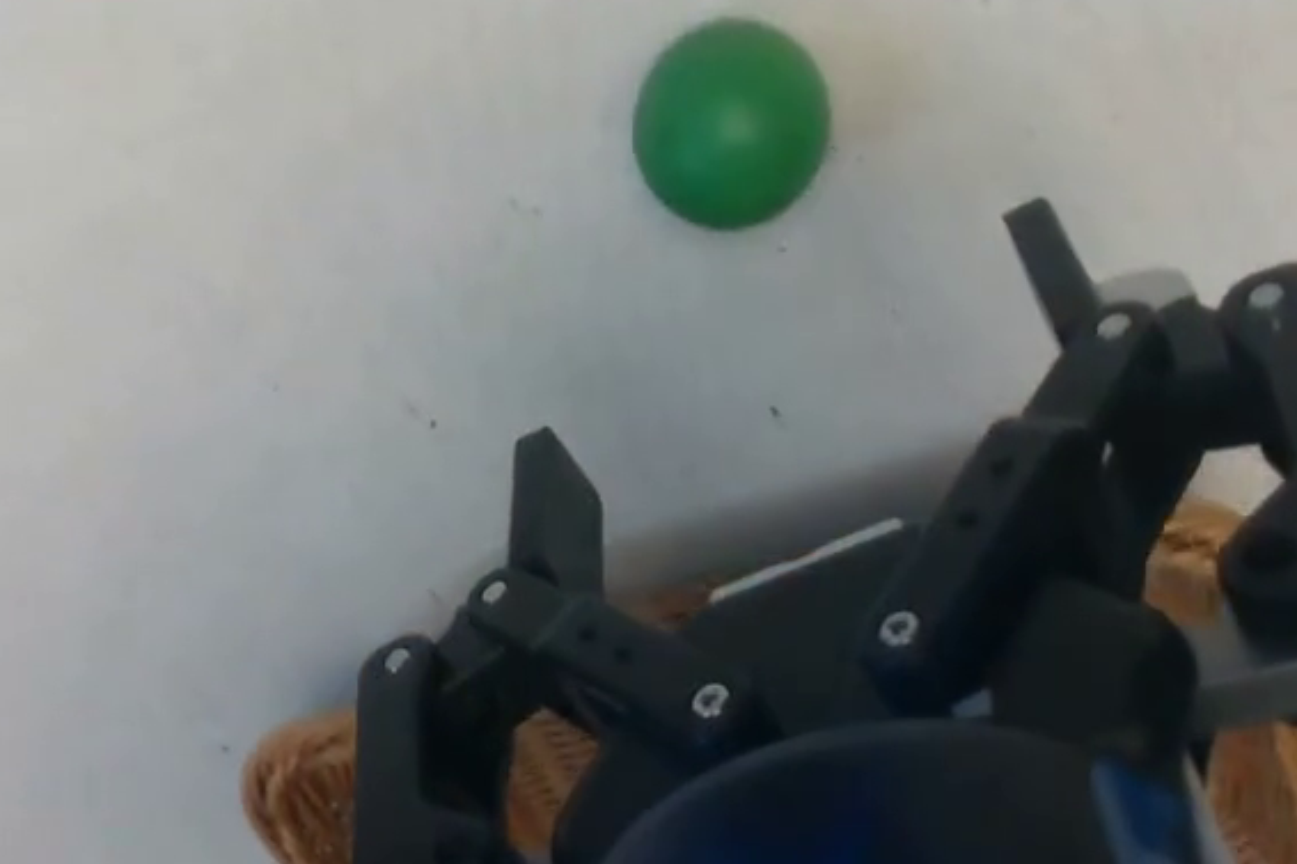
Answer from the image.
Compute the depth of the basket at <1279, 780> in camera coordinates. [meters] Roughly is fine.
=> 0.39
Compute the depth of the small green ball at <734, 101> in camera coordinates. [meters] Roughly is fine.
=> 0.28
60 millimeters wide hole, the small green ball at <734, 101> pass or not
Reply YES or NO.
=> YES
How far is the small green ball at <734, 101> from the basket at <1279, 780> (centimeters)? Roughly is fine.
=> 24
